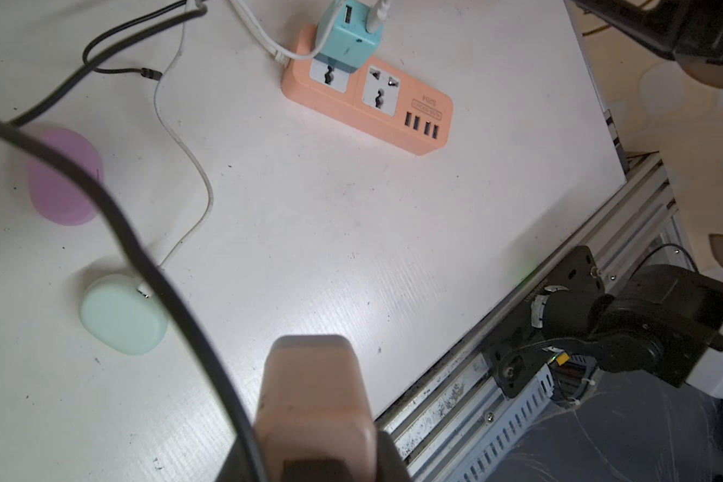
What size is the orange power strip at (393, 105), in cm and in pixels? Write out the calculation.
Physical size ≈ 15.5 cm
Endpoints: (293, 61), (449, 130)
Apparent size = sqrt((449 - 293)^2 + (130 - 61)^2) = 171 px
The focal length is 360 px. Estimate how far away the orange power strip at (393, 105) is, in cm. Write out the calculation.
Depth = focal length * physical size / apparent size = 360 * 15.5 / 171 = 32.6 cm
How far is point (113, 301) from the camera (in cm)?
24.8
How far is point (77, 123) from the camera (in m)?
0.26
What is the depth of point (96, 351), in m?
0.26
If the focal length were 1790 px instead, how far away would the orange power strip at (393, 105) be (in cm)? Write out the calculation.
Depth = focal length * physical size / apparent size = 1790 * 15.5 / 171 = 162.3 cm
